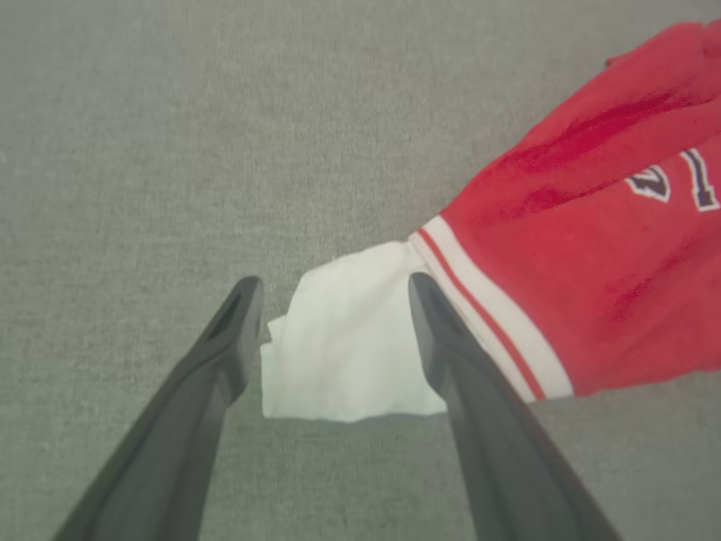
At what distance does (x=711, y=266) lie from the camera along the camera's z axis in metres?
0.15

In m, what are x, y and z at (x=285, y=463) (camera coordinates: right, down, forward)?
(-0.029, 0.075, 0.143)

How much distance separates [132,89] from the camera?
195 mm

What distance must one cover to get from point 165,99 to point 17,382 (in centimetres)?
15.2

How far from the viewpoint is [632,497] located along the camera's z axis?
0.509ft

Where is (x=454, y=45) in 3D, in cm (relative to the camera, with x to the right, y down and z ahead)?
(6.0, -14.4, 22.9)

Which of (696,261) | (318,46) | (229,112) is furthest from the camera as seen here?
(318,46)

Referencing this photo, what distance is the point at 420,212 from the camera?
0.18 meters

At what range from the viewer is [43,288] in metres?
0.15

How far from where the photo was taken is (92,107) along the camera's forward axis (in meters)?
0.19

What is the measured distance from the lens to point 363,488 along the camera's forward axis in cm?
14.5

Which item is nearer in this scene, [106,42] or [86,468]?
[86,468]

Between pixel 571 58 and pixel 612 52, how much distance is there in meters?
0.04

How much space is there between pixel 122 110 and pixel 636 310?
0.26m

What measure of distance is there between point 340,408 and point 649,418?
0.14m

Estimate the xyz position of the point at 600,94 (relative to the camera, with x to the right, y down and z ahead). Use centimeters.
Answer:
(12.3, -9.0, 18.3)

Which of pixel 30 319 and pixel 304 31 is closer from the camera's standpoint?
pixel 30 319

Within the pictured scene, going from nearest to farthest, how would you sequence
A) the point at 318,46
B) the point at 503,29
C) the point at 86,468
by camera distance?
the point at 86,468 → the point at 318,46 → the point at 503,29

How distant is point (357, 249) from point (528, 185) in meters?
0.08

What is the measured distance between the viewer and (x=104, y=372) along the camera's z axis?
0.465 feet

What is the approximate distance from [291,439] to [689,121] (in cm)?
24.7

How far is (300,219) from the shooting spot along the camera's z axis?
0.17 metres
